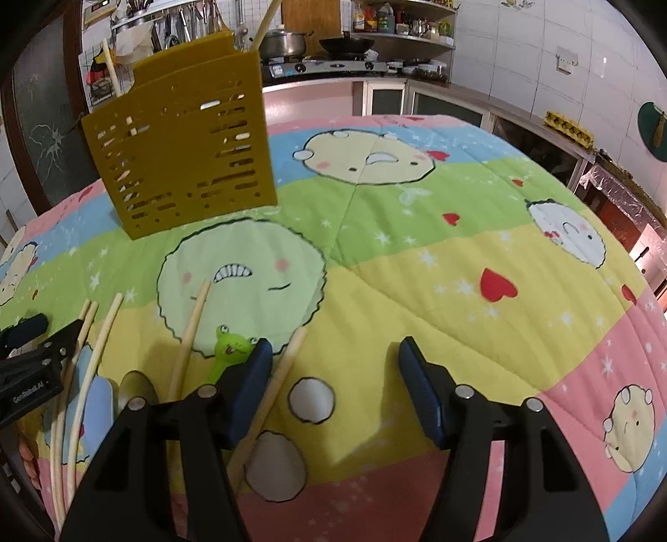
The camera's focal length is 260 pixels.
I need to know: is the cloth at [458, 233] over 5 in from the camera? Write 1 for yes and 0 for no. 1
Estimate the camera's range to the spot at pixel [499, 159]. Measure in inches. Roughly 10.1 in
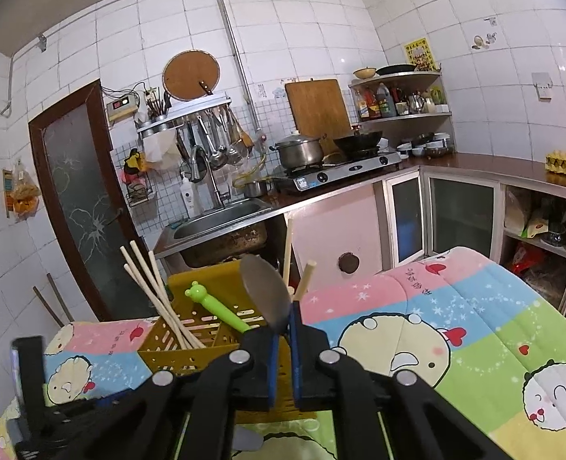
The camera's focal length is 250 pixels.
I need to know: is the spot at pixel [113, 201] over 90 in from the camera? Write 1 for yes and 0 for no. 0
Estimate the camera's range to the grey spoon at [263, 291]. Measure in inches. Roughly 4.4 in
